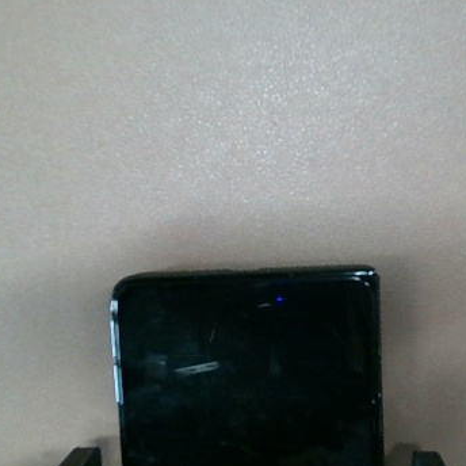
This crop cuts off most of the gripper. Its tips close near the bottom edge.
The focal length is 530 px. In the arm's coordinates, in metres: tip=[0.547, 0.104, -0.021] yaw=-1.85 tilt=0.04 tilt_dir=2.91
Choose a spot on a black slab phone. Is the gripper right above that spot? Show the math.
Black slab phone: at (245, 421)
Where the gripper would land: (258, 461)
Offset right in the image ≈ -0.001 m
Offset up in the image ≈ 0.026 m
Image right, in the arm's axes = (cos(yaw), sin(yaw)) = (cos(-1.85), sin(-1.85)) = (-0.276, -0.961)
Image up, in the arm's axes = (-sin(yaw), cos(yaw)) = (0.961, -0.276)
Move = offset right · image right + offset up · image up = -0.001 · (-0.276, -0.961) + 0.026 · (0.961, -0.276) = (0.025, -0.006) m
Goal = tip + move = (0.547, 0.104) + (0.025, -0.006) = (0.572, 0.098) m
Distance to move = √(0.025² + (-0.006)²) = 0.026 m
Lined up (within 0.02 m)? 0.026 ≥ 0.02, so no
